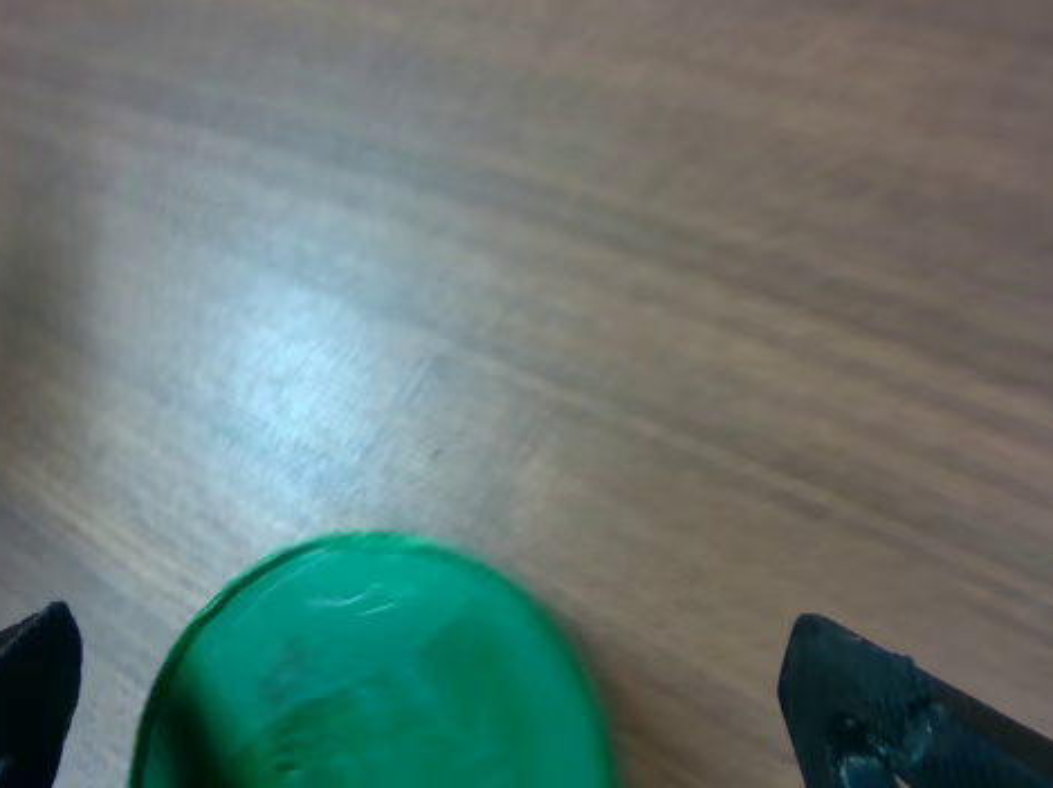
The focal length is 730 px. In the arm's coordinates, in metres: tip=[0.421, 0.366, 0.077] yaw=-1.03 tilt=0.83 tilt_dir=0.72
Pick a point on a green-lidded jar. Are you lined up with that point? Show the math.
Green-lidded jar: pixel (371, 667)
Going straight down, the gripper lands at: (432, 649)
Offset right in the image ~ -0.008 m
Offset up in the image ~ -0.002 m
Image right, in the arm's axes = (cos(yaw), sin(yaw)) = (cos(-1.03), sin(-1.03)) = (0.515, -0.857)
Image up, in the arm's axes = (-sin(yaw), cos(yaw)) = (0.857, 0.515)
Move = offset right * image right + offset up * image up = -0.008 * (0.515, -0.857) + (-0.002) * (0.857, 0.515) = (-0.006, 0.006) m
Target = tip + move = (0.421, 0.366) + (-0.006, 0.006) = (0.415, 0.372) m
Length of the move = sqrt((-0.006)**2 + 0.006**2) = 0.008 m
Lined up (within 0.02 m)? 0.008 < 0.02, so yes
